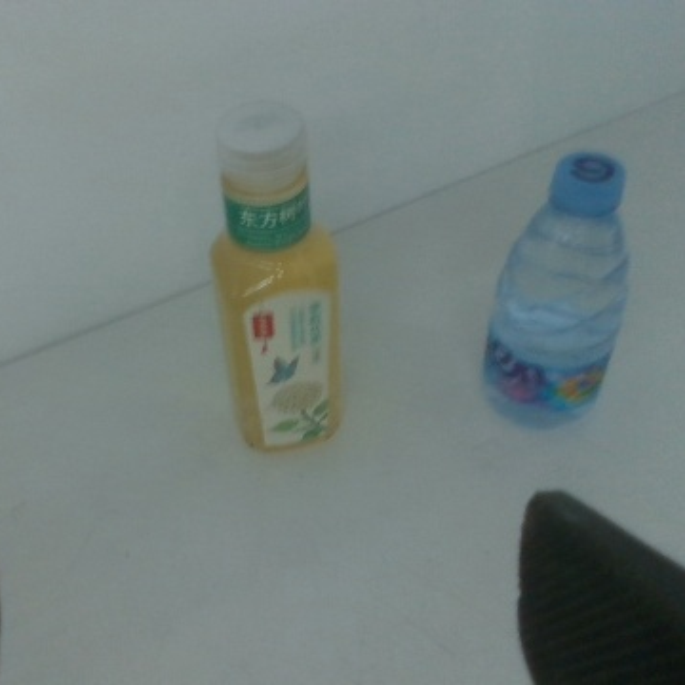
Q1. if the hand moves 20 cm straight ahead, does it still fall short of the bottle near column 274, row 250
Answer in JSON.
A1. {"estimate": true}

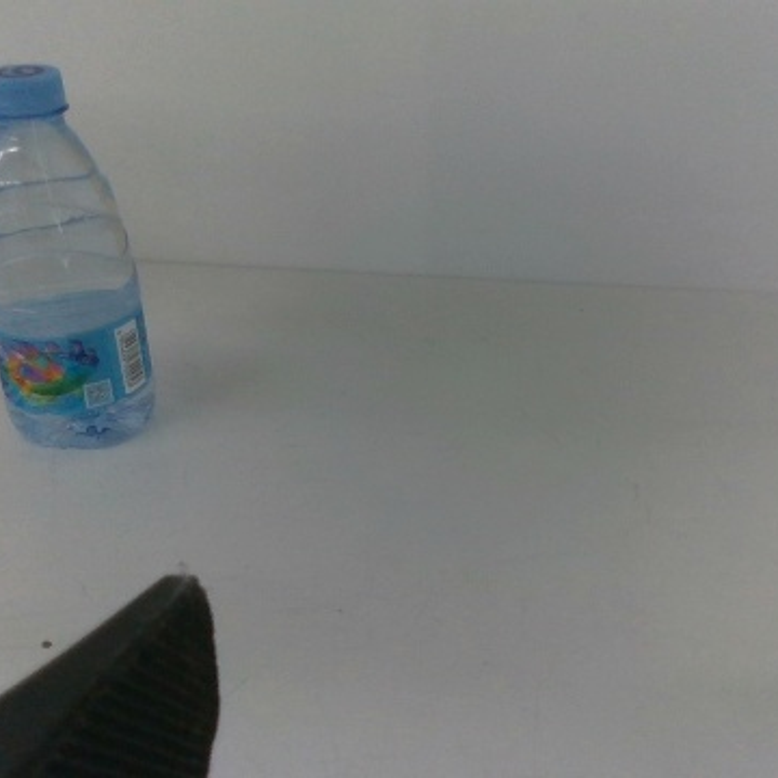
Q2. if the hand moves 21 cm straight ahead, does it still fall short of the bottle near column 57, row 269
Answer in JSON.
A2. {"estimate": true}

